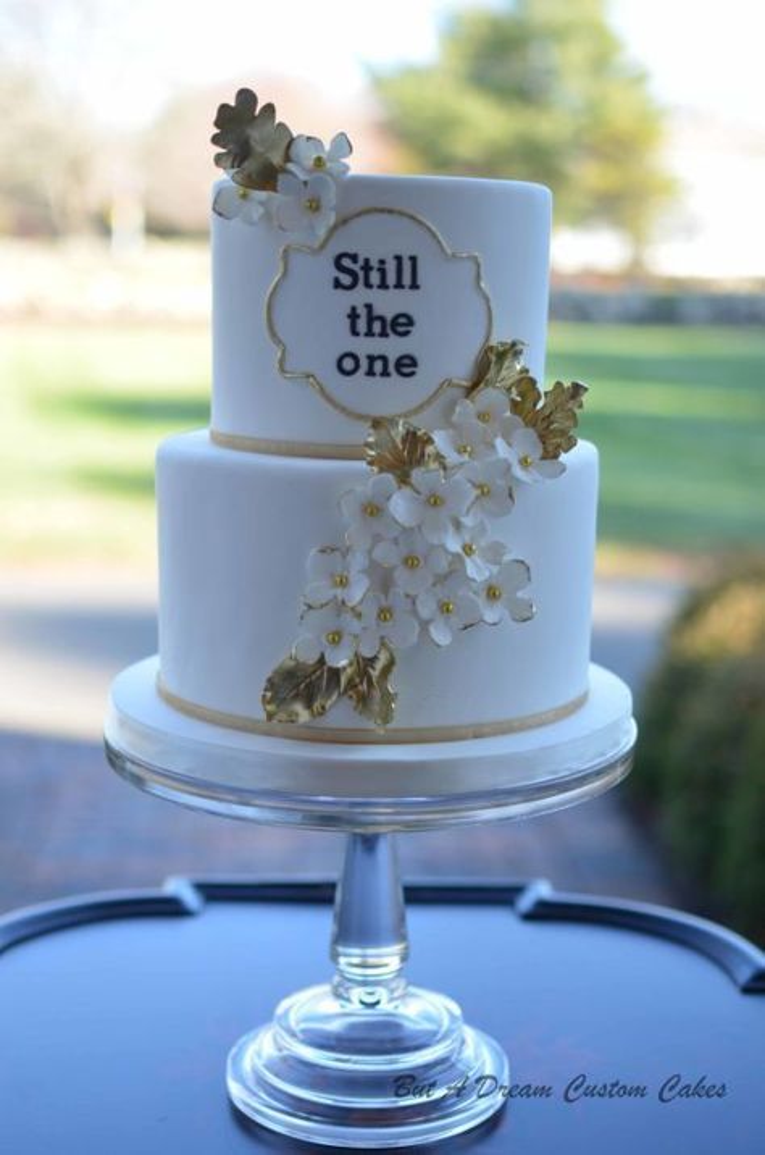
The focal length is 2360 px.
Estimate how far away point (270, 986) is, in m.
1.38
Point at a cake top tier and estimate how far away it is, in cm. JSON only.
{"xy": [357, 286], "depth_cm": 110.7}
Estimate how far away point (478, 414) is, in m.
1.11
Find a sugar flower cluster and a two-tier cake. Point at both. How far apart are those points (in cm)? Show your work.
Sugar flower cluster: at (426, 543), depth ≈ 108.3 cm
Two-tier cake: at (375, 459), depth ≈ 108.7 cm
Gap in the image plane ≈ 4.5 cm
Depth gap = 108.7 - 108.3 = 0.4 cm
Straight-line distance = √(gap in the image plane² + depth gap²) = √(4.5² + 0.4²) = 4.5 cm
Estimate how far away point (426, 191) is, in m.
1.11
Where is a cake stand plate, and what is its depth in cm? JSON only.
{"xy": [367, 769], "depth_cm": 109.4}
